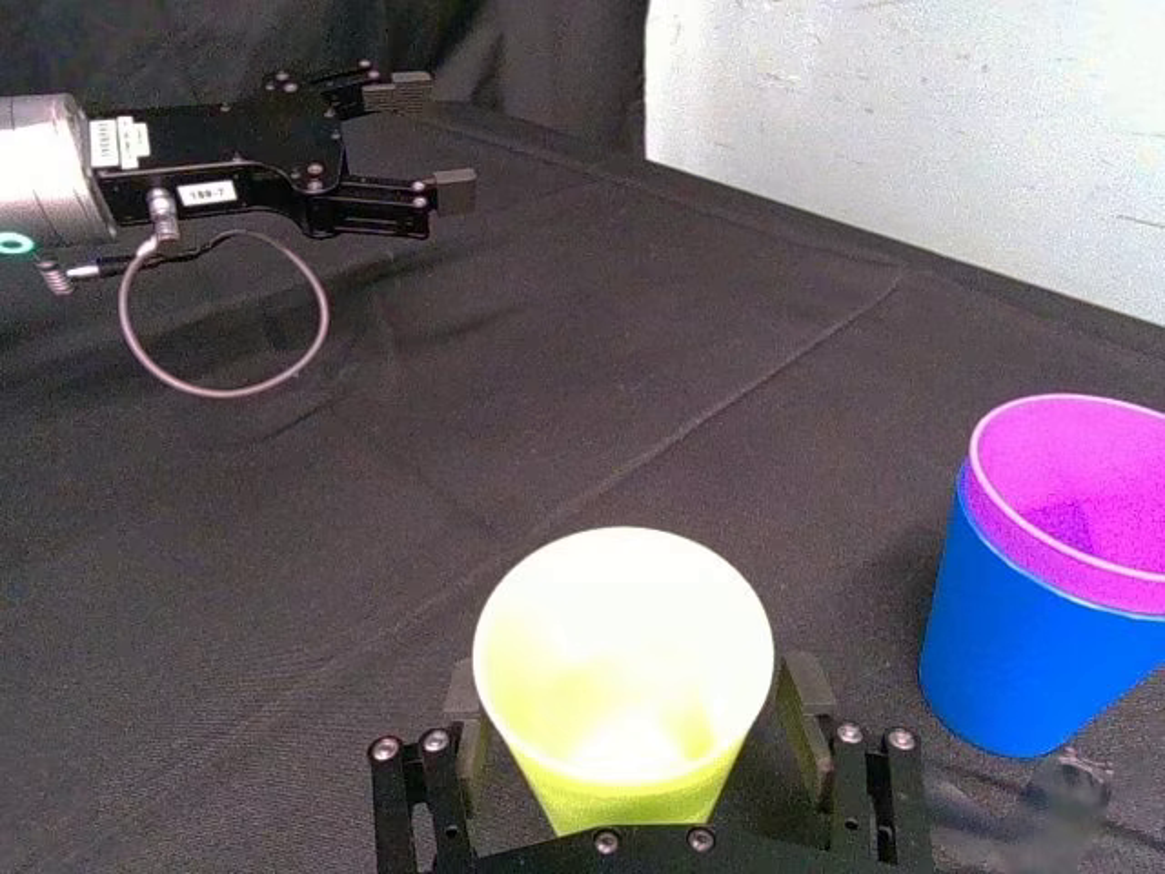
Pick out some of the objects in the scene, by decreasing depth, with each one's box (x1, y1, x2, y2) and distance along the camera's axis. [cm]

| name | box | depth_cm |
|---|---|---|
| purple cup | [965, 393, 1165, 615] | 20.5 |
| blue cup | [919, 468, 1165, 757] | 18.1 |

